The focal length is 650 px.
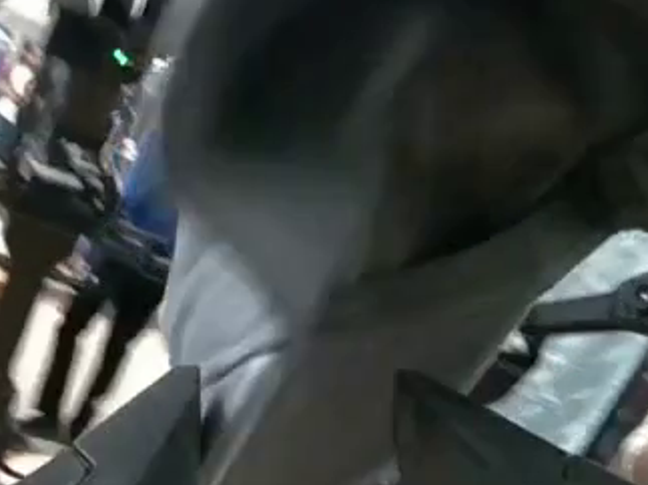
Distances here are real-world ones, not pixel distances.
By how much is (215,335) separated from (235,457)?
0.070ft

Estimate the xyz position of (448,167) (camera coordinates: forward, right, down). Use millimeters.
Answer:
(112, 20, -12)

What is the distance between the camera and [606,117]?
0.116 metres

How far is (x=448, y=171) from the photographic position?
0.113 meters

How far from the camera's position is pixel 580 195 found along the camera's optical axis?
12.2 centimetres

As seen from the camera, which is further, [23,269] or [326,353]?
[23,269]

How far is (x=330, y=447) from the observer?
117 millimetres

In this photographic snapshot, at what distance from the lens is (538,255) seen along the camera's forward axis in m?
0.118

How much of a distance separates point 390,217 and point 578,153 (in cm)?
3.5

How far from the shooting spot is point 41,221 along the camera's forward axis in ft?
1.816

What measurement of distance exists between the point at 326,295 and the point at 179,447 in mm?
36

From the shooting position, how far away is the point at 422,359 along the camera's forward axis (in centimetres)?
11.6

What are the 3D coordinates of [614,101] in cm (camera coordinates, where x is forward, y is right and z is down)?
(11.4, 4.7, -2.3)

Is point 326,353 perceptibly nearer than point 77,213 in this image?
Yes

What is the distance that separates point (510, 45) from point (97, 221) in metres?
0.517

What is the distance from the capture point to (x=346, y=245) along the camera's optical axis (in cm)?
10.8

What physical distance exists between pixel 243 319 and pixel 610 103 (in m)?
0.070

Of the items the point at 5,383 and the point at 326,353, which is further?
the point at 5,383

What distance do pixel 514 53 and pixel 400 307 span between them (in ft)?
0.144

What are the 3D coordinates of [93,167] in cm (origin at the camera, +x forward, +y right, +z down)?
(54.4, -19.9, -6.5)

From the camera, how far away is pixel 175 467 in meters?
0.078
